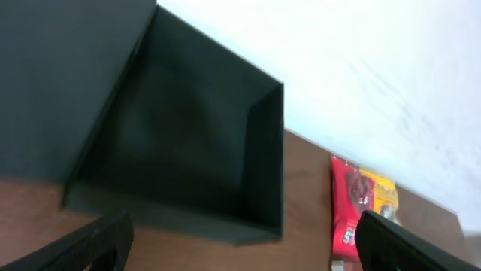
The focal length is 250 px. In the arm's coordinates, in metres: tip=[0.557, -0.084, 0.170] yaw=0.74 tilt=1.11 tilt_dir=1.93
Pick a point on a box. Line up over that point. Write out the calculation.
Box: at (179, 164)
Spot straight below the gripper: (123, 251)
Gap right in the picture ≈ 0.038 m
Gap up in the picture ≈ 0.094 m
Picture right, in the arm's axes = (cos(yaw), sin(yaw)) = (cos(0.74), sin(0.74)) = (0.738, 0.674)
Picture up, in the arm's axes = (-sin(yaw), cos(yaw)) = (-0.674, 0.738)
Move = gap right × picture right + gap up × picture up = 0.038 × (0.738, 0.674) + 0.094 × (-0.674, 0.738) = (-0.035, 0.095) m
Target = tip + move = (0.557, -0.084) + (-0.035, 0.095) = (0.522, 0.011) m
Length of the move = √((-0.035)² + 0.095²) = 0.101 m
Already lined up (within 0.02 m)? 0.101 ≥ 0.02, so no
